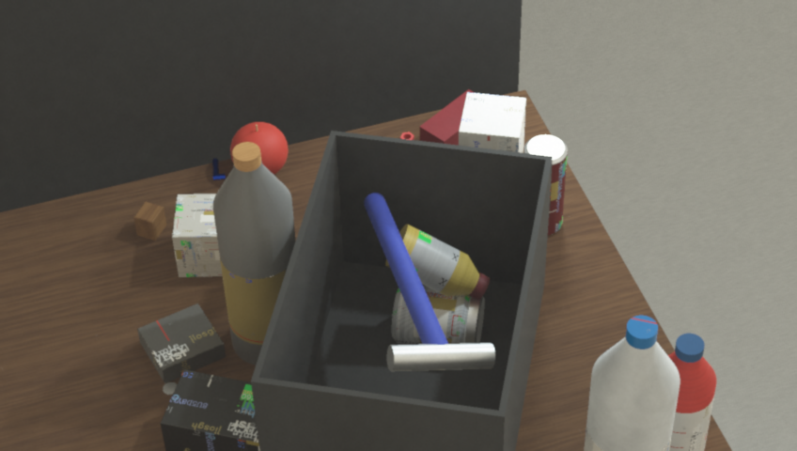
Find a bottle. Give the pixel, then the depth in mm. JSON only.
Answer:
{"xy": [252, 246], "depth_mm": 1851}

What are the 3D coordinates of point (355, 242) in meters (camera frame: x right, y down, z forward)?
(-0.053, 0.022, 2.083)

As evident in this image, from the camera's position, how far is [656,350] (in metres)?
1.640

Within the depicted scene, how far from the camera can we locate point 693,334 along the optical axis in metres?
1.778

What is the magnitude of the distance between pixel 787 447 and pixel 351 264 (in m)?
1.082

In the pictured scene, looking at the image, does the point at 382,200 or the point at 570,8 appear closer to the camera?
the point at 382,200

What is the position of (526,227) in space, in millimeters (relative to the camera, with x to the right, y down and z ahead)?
(153, 3, 2007)

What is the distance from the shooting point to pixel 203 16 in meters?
2.139

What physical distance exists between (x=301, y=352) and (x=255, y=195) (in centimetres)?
20.3

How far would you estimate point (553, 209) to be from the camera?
2.104 meters

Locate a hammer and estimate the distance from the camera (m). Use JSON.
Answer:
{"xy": [420, 308], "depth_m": 1.797}

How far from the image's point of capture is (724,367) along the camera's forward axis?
116.99 inches

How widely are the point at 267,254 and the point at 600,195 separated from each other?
1.513 m

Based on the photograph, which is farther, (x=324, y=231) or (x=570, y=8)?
(x=570, y=8)

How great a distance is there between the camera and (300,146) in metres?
2.266

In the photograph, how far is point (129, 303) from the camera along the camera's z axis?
2.076 metres

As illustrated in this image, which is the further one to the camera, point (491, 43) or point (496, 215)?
point (491, 43)

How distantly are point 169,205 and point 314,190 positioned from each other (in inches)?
14.25

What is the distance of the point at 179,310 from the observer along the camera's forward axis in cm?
206.5
